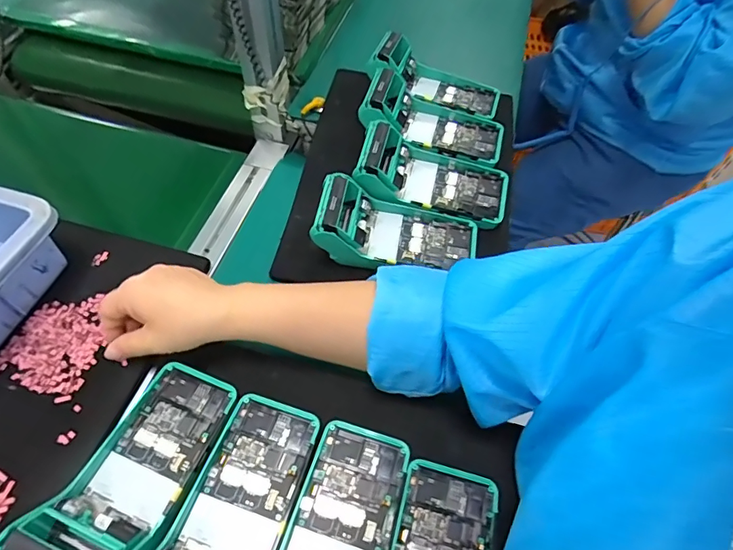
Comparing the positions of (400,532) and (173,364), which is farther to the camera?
(173,364)

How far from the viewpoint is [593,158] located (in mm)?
778

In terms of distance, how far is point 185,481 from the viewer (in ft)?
1.129

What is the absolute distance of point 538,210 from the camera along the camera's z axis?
860 millimetres

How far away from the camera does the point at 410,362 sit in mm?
360

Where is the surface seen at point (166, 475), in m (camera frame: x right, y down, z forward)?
(-0.157, 0.158, 0.355)

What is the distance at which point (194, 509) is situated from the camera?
34.2 centimetres

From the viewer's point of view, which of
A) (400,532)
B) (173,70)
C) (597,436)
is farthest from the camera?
(173,70)

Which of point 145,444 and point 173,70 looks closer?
point 145,444

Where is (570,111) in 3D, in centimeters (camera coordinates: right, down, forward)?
(35.4, -28.4, 78.4)

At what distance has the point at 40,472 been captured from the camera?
14.10 inches

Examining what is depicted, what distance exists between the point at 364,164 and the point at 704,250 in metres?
0.323

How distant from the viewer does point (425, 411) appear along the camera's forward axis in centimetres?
40.5

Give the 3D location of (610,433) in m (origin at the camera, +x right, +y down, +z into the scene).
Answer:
(0.123, 0.080, 0.228)

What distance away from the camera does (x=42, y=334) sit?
1.382 feet

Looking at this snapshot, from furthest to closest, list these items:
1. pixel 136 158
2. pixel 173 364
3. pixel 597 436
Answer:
pixel 136 158 > pixel 173 364 > pixel 597 436

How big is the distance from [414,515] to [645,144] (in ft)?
2.250

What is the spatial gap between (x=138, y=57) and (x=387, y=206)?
455 millimetres

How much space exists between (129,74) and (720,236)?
73.8cm

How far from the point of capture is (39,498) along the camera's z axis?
34.5 cm

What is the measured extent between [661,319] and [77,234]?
52.9 centimetres

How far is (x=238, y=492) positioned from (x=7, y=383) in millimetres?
233

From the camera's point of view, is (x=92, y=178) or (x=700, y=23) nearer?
(x=700, y=23)
